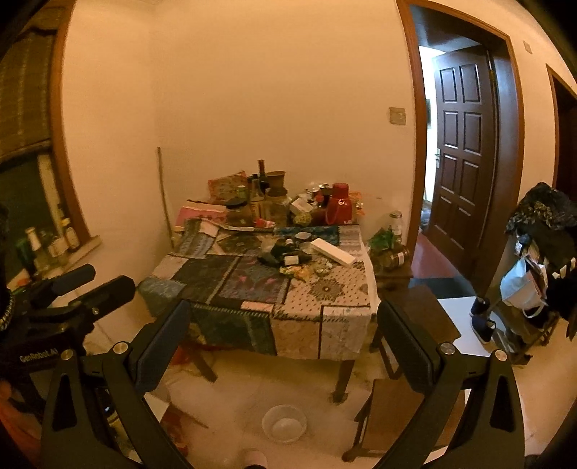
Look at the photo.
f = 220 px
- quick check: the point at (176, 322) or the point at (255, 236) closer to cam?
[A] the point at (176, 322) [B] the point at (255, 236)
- [A] the point at (176, 322)
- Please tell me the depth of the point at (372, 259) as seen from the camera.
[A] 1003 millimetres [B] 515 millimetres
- [A] 1003 millimetres
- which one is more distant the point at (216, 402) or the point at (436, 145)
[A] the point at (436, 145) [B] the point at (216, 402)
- [A] the point at (436, 145)
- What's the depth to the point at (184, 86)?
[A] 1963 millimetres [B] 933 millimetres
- [B] 933 millimetres
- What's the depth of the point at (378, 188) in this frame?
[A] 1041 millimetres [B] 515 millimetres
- [A] 1041 millimetres
